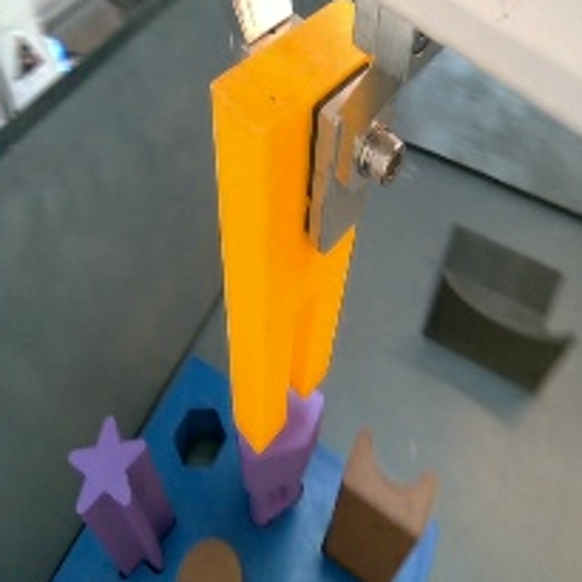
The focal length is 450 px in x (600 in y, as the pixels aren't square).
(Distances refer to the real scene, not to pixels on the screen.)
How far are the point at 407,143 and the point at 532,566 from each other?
1.387 ft

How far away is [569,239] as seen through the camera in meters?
0.562

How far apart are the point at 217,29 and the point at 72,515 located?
1.354ft

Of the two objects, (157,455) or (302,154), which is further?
(157,455)

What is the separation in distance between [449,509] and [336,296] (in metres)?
0.274

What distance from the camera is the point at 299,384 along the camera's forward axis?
235 mm

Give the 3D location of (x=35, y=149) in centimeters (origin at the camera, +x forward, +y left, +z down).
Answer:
(36.6, 21.7, -9.1)

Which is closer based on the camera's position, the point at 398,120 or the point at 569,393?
the point at 569,393

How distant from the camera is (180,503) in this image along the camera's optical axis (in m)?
0.337

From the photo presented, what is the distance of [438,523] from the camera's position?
389 millimetres

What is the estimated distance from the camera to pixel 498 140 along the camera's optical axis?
1.952ft

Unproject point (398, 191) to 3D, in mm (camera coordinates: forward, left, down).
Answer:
(593, -142, -99)

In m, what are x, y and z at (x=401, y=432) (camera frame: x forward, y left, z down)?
(0.429, -0.105, 0.101)

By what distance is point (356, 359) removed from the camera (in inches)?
18.36

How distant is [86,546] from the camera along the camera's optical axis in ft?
1.045

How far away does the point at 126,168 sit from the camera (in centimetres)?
42.2

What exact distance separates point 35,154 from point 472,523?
444mm

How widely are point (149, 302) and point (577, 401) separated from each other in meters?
0.432

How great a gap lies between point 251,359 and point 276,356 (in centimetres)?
1.1

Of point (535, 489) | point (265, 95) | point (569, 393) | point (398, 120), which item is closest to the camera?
point (265, 95)

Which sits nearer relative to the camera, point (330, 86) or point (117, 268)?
point (330, 86)

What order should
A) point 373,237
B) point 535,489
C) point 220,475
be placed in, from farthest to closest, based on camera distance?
point 373,237, point 535,489, point 220,475

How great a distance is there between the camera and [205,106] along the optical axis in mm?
496
